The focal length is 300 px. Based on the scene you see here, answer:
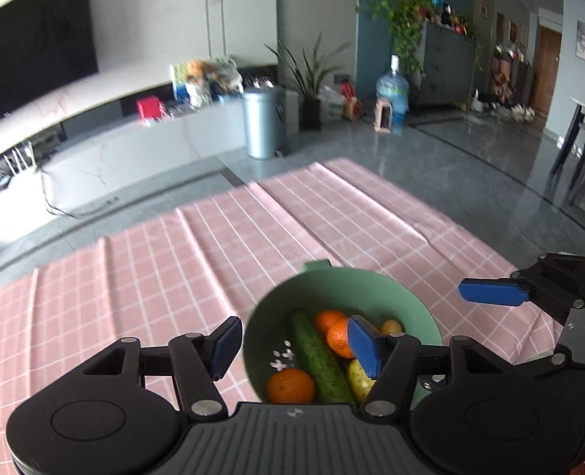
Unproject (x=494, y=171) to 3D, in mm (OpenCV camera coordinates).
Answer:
(1411, -483, 1690)

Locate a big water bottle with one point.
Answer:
(392, 93)

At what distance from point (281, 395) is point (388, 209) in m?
0.43

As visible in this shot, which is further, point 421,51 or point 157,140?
point 421,51

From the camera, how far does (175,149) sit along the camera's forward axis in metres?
1.57

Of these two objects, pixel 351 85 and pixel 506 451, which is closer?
pixel 506 451

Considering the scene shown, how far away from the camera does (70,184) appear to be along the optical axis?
1277mm

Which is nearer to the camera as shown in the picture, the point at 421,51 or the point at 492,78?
the point at 421,51

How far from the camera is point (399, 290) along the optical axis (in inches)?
12.21

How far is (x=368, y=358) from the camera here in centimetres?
10.7

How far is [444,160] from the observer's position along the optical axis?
174.6 cm

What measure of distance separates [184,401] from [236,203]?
0.54 metres

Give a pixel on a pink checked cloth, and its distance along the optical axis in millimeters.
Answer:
(173, 264), 454 millimeters

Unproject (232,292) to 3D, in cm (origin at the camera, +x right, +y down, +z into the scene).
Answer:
(-8.5, 7.8, 40.9)

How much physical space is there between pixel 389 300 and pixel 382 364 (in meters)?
0.24

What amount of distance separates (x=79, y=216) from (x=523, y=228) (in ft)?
7.85

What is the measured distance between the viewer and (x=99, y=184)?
4.583 feet

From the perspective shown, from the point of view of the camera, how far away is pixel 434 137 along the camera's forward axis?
2.11 metres

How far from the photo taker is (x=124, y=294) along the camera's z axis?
15.89 inches
